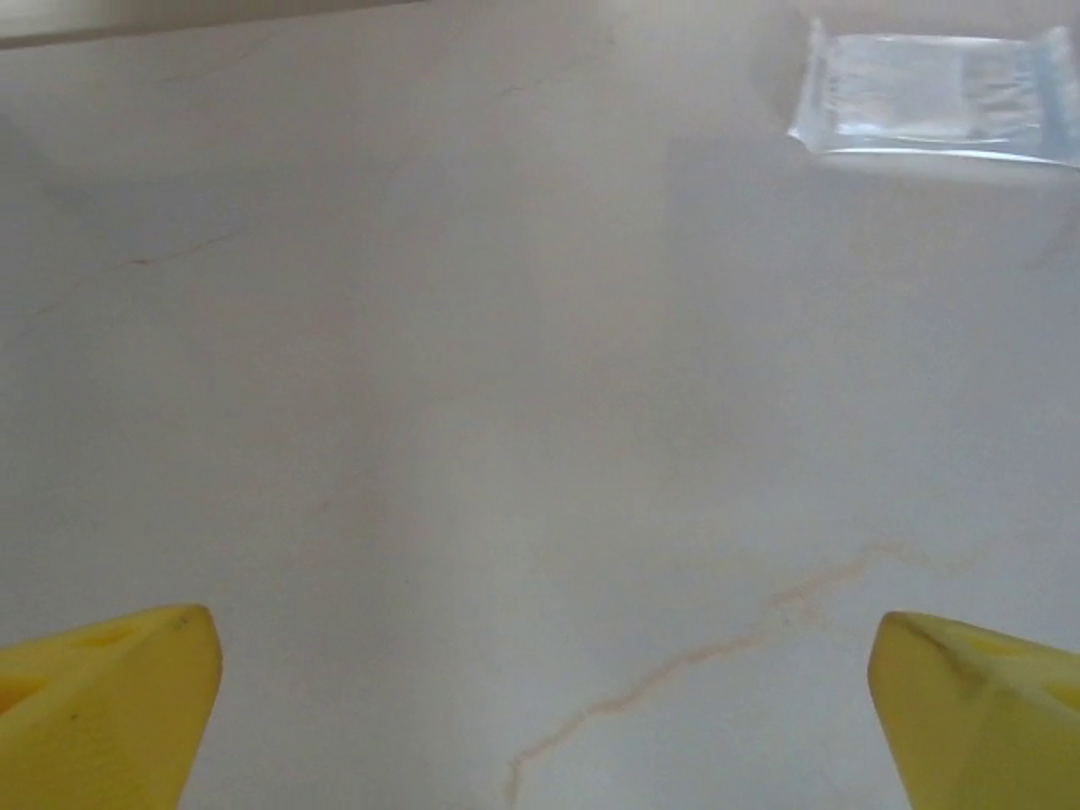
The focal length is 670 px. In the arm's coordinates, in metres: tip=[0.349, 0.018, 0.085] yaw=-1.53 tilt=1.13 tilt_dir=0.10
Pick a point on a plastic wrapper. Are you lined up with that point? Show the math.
Plastic wrapper: at (972, 97)
Spot straight below the gripper: (579, 744)
Gap right in the picture ~ 0.169 m
Gap up in the picture ~ 0.237 m
Picture right, in the arm's axes = (cos(yaw), sin(yaw)) = (cos(-1.53), sin(-1.53)) = (0.041, -0.999)
Picture up, in the arm's axes = (-sin(yaw), cos(yaw)) = (0.999, 0.041)
Move = gap right * picture right + gap up * picture up = 0.169 * (0.041, -0.999) + 0.237 * (0.999, 0.041) = (0.244, -0.159) m
Target = tip + move = (0.349, 0.018) + (0.244, -0.159) = (0.593, -0.141) m
Length of the move = sqrt(0.244**2 + (-0.159)**2) = 0.291 m
Lined up (within 0.02 m)? 0.291 >= 0.02, so no
